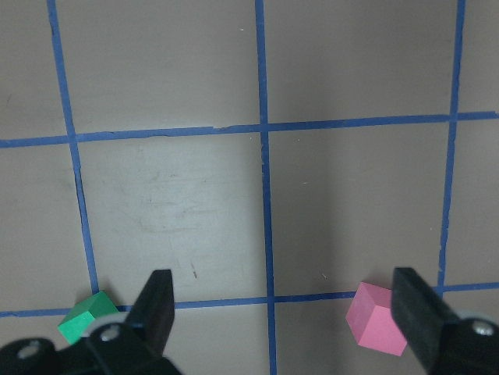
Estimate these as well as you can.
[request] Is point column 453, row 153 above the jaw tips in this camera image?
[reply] Yes
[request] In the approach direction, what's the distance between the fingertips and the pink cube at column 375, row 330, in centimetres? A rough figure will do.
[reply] 27cm
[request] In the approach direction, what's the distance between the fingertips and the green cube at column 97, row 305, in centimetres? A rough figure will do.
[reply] 28cm
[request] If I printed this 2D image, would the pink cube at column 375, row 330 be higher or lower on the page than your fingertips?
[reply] Lower
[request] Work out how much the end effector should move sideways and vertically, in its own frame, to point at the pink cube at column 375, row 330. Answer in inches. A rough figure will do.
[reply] Right: 5in / down: 8in
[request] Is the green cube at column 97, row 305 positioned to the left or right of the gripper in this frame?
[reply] Left
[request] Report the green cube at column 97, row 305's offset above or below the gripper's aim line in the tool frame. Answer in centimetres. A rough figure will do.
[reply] Down: 18cm
